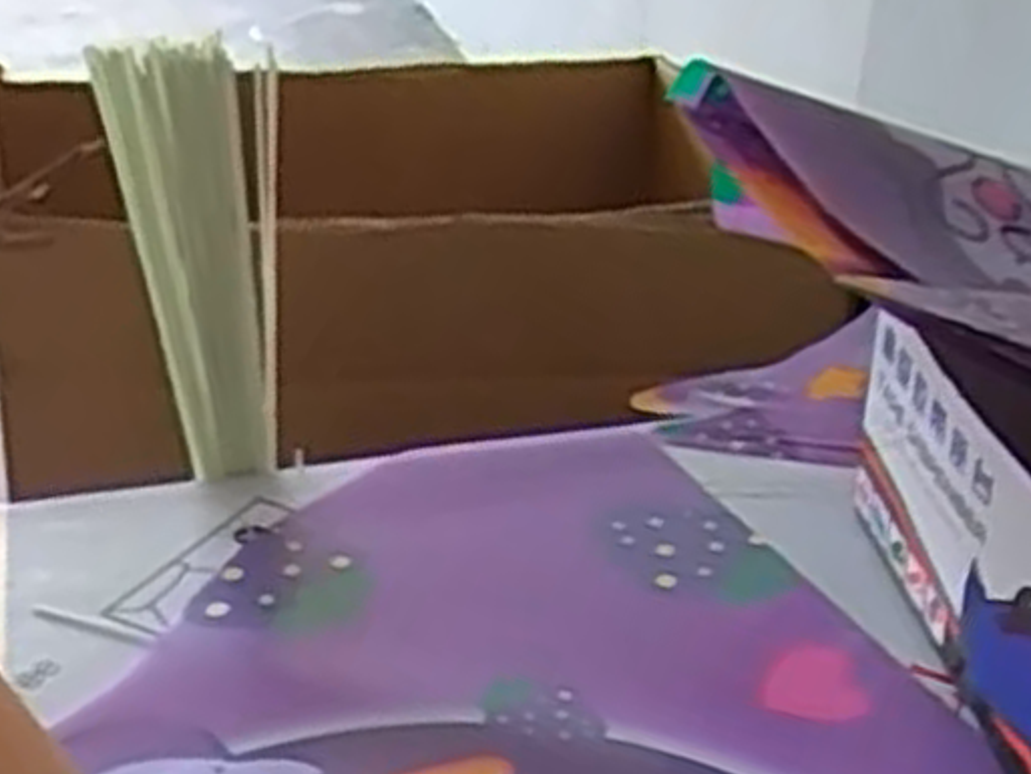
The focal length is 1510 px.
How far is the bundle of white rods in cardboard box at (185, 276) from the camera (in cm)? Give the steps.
Edge pixels: (152, 39), (261, 474)
Physical size ~ 17.4 cm
Apparent size = sqrt((261 - 152)**2 + (474 - 39)**2) = 448 px
Distance from the camera = focal length * physical size / apparent size = 1510 * 17.4 / 448 = 58.6 cm
